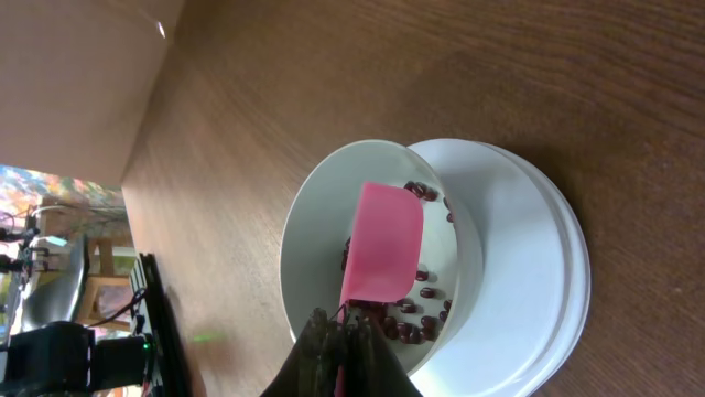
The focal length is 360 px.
For the pink scoop at (388, 229), is its width over 3 inches? Reply YES or NO. NO
From where this photo was taken, how far away is the pink scoop at (388, 229)? In inches, please. approximately 5.9 inches
What's the physical length of the pink scoop at (388, 229)? In inches, please. approximately 1.9 inches
